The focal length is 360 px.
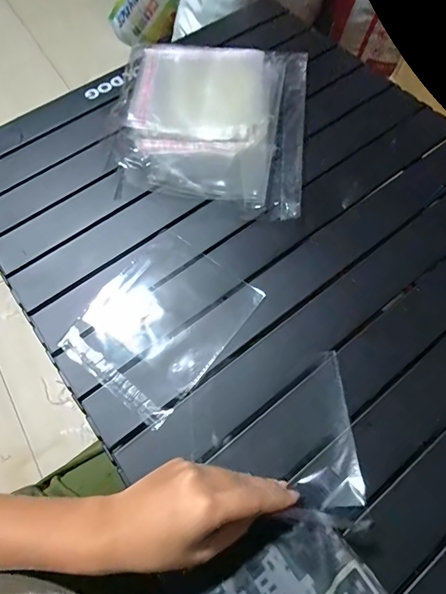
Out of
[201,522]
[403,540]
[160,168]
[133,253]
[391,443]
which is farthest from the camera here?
[160,168]

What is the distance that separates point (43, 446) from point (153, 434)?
55.8cm

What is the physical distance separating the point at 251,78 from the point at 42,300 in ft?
1.371

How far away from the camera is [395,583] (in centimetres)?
29.3

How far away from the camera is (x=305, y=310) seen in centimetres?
39.2

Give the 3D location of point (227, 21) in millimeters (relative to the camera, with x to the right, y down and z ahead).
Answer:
(7, -452, 596)

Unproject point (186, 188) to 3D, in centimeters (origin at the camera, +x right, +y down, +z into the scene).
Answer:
(-4.6, -13.8, 45.9)

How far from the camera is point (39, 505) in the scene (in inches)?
10.70

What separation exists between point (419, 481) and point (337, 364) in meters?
0.122

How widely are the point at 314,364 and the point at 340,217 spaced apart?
189 millimetres

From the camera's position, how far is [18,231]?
1.466 feet

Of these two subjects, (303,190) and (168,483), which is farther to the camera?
(303,190)

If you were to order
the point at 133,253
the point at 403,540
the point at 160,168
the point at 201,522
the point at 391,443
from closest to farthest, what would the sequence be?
the point at 201,522
the point at 403,540
the point at 391,443
the point at 133,253
the point at 160,168

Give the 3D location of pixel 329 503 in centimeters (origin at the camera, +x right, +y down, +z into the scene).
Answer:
(8.8, 17.0, 29.9)

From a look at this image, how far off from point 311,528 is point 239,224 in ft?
1.029

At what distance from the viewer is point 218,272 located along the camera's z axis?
1.364 ft

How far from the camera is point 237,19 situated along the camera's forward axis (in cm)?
59.2

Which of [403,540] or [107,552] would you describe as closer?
[107,552]

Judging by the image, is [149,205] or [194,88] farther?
[194,88]

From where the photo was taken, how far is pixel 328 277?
0.409 metres

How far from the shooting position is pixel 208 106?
49.9 cm

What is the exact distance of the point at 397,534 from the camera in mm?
309

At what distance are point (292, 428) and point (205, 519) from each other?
13.5 cm
